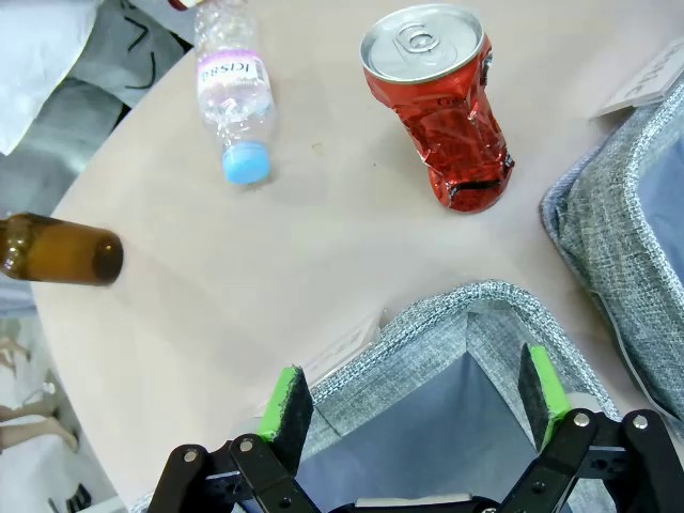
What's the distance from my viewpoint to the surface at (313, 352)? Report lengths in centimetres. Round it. 26
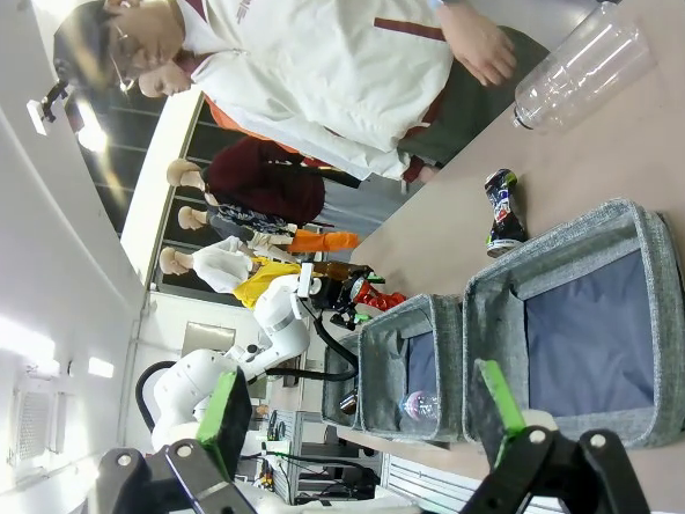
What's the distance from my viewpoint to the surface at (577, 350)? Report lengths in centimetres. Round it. 42
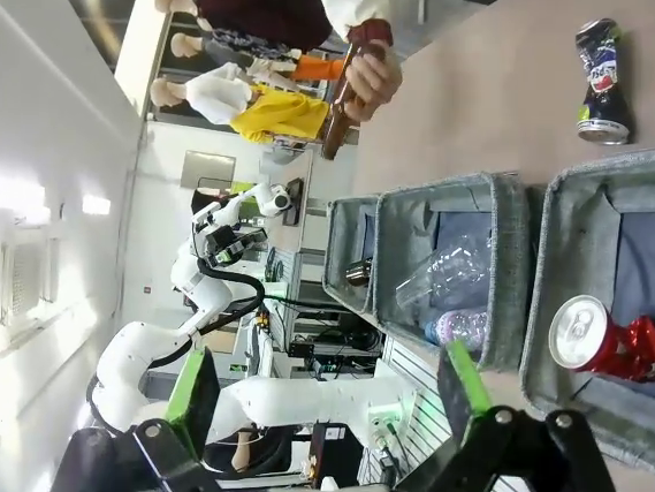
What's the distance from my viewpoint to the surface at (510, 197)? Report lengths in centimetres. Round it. 40
